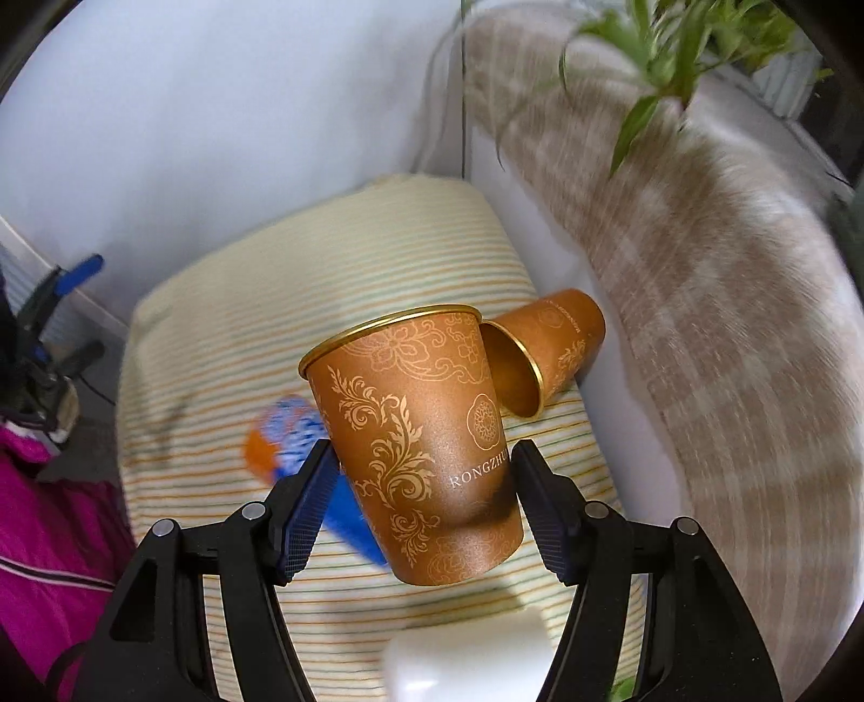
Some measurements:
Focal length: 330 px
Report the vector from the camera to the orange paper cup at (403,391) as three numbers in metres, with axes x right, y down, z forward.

[-0.006, 0.009, 0.090]

